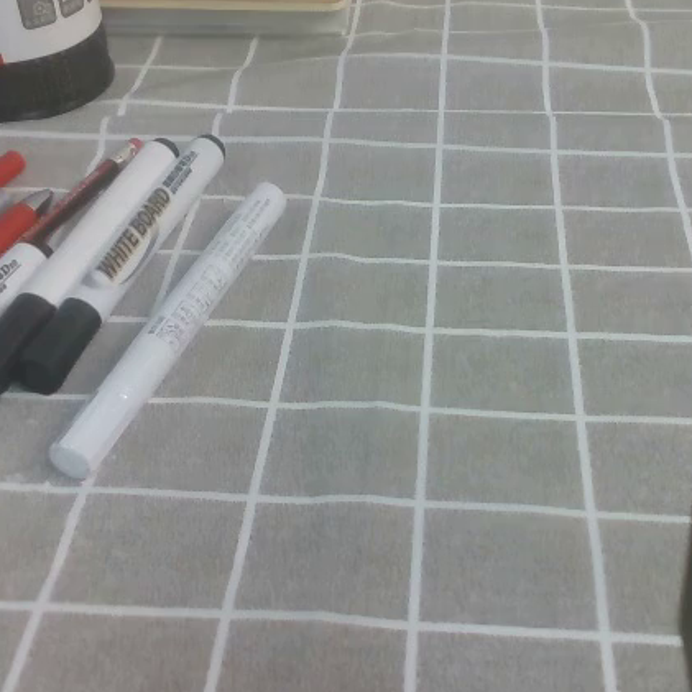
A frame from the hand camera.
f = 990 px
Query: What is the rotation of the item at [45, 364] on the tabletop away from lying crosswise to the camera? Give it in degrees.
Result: 72
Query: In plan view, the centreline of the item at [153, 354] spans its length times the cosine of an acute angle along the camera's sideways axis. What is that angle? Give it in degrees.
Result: 70
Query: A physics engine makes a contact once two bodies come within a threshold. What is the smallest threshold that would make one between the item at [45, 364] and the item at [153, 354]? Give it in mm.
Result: 12
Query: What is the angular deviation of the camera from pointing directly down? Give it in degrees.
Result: 49
